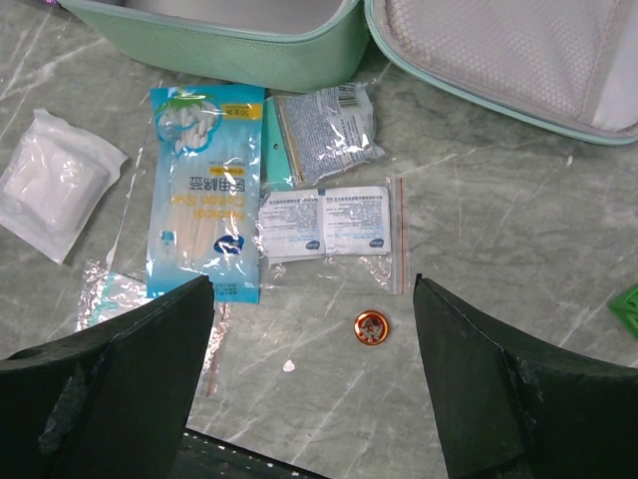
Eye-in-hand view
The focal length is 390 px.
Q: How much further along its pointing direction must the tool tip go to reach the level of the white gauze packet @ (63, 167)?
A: about 6.6 in
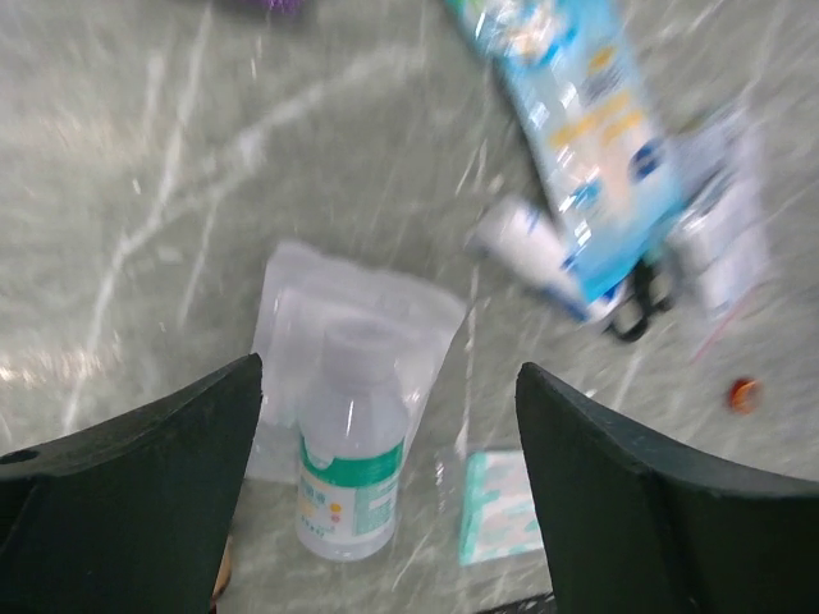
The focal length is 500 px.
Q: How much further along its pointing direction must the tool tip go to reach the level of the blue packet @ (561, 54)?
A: about 6.3 in
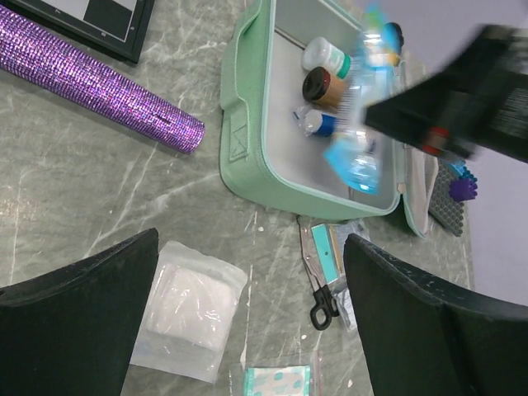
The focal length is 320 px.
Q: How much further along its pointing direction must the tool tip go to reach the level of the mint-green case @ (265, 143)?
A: about 5.8 in
